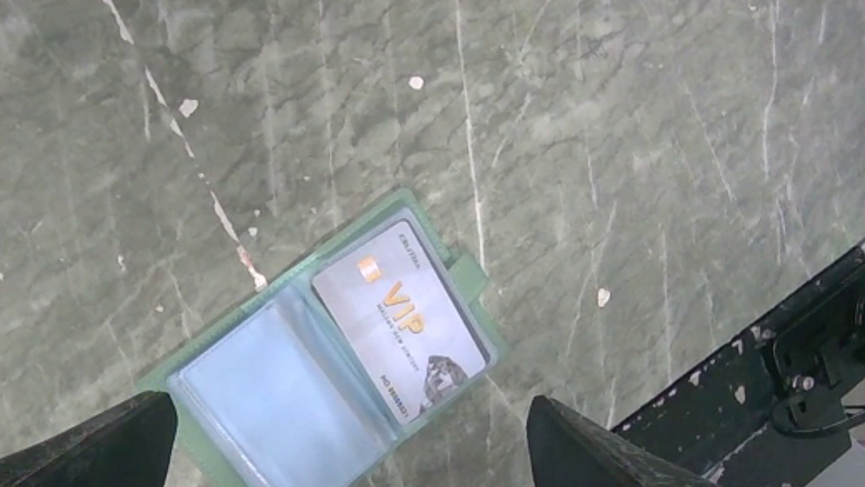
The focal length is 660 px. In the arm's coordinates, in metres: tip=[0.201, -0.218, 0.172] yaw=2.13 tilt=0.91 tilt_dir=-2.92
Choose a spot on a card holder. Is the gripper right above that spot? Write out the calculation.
Card holder: pixel (282, 406)
Spot straight below the gripper: (249, 363)
Gap right in the picture ≈ 0.015 m
Gap up in the picture ≈ -0.020 m
Picture right, in the arm's axes = (cos(yaw), sin(yaw)) = (cos(2.13), sin(2.13)) = (-0.531, 0.848)
Picture up, in the arm's axes = (-sin(yaw), cos(yaw)) = (-0.848, -0.531)
Move = gap right × picture right + gap up × picture up = 0.015 × (-0.531, 0.848) + (-0.020) × (-0.848, -0.531) = (0.009, 0.023) m
Goal = tip + move = (0.201, -0.218) + (0.009, 0.023) = (0.210, -0.195) m
Distance to move = √(0.009² + 0.023²) = 0.025 m
Lined up (within 0.02 m)? 0.025 ≥ 0.02, so no
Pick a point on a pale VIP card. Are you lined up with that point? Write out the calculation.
Pale VIP card: pixel (394, 309)
Spot straight below the gripper: (249, 363)
Gap right in the picture ≈ 0.068 m
Gap up in the picture ≈ 0.024 m
Picture right, in the arm's axes = (cos(yaw), sin(yaw)) = (cos(2.13), sin(2.13)) = (-0.531, 0.848)
Picture up, in the arm's axes = (-sin(yaw), cos(yaw)) = (-0.848, -0.531)
Move = gap right × picture right + gap up × picture up = 0.068 × (-0.531, 0.848) + 0.024 × (-0.848, -0.531) = (-0.056, 0.045) m
Goal = tip + move = (0.201, -0.218) + (-0.056, 0.045) = (0.145, -0.173) m
Distance to move = √((-0.056)² + 0.045²) = 0.072 m
Lined up (within 0.02 m)? 0.072 ≥ 0.02, so no
